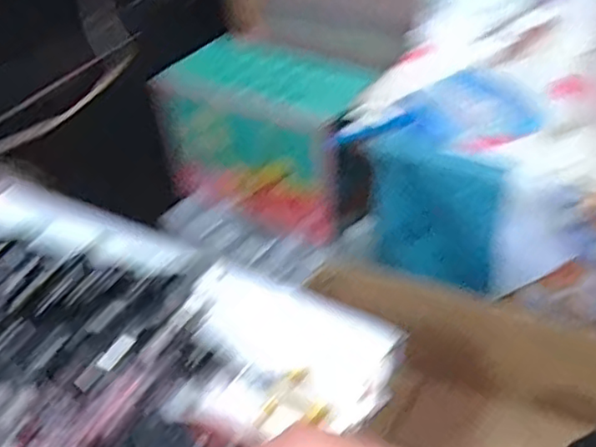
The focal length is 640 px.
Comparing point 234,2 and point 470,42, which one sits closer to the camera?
point 470,42

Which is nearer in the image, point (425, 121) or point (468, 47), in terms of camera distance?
point (425, 121)

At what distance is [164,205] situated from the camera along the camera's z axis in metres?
1.148

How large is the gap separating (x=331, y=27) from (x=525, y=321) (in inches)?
21.36

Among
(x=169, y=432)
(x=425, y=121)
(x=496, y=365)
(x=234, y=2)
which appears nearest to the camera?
(x=169, y=432)

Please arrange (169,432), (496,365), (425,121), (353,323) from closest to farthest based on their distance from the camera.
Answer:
(169,432), (353,323), (425,121), (496,365)

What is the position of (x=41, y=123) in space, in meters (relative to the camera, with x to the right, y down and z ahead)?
(-0.332, -0.129, 0.822)

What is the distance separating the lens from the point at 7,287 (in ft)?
1.547

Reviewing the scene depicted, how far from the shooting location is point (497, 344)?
32.63 inches

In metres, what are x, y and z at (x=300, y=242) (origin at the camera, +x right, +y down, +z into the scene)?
(0.003, 0.031, 1.059)

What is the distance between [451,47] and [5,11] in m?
0.581

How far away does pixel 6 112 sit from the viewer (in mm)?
787

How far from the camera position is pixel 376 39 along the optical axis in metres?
0.994

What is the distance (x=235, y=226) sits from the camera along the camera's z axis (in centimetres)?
110.7

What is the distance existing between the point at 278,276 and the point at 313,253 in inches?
3.27

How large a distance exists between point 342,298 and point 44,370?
49.8 cm

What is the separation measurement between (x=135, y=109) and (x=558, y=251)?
71.3 centimetres

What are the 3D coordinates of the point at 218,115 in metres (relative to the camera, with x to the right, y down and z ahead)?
(-0.128, -0.174, 1.025)

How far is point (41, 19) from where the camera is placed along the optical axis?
81.9 centimetres

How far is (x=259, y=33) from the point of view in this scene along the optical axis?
1.080m

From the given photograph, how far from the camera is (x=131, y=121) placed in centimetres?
109.0

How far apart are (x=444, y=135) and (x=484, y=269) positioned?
0.171 metres

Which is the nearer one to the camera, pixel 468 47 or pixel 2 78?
pixel 2 78
